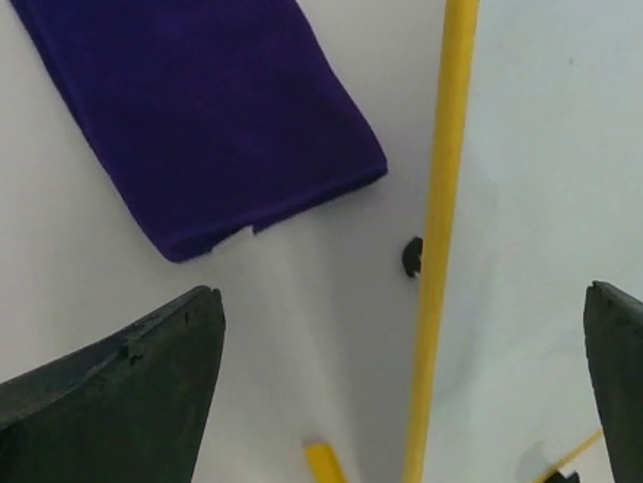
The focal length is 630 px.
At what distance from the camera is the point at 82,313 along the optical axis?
1.036 ft

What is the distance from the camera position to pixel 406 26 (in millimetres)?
454

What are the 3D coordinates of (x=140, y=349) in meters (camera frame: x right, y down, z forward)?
(-0.029, 0.018, 0.109)

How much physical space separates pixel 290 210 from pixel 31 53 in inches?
6.40

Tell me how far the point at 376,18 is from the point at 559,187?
295 millimetres

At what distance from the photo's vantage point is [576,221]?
20.9cm

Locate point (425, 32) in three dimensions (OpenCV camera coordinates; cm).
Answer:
(7.7, -15.5, 45.8)

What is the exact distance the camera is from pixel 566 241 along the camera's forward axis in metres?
0.213

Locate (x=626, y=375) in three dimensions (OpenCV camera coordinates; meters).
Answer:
(0.057, 0.025, 0.113)

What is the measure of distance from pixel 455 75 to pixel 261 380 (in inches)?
8.73

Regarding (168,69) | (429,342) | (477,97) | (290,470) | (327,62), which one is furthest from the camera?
(327,62)

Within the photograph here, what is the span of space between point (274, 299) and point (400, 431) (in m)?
0.097

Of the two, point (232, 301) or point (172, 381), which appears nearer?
point (172, 381)

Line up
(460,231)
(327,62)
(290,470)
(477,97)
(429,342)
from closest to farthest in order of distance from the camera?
(477,97)
(460,231)
(429,342)
(290,470)
(327,62)

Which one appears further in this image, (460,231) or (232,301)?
(232,301)

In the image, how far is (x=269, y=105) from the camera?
372 millimetres

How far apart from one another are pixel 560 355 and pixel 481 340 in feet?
0.214

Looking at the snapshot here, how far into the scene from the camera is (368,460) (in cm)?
32.6

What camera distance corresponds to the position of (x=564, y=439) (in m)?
0.312

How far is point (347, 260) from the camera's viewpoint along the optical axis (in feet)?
1.206

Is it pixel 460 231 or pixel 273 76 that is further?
pixel 273 76

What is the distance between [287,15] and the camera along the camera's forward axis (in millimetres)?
399

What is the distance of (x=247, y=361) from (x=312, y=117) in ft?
0.480
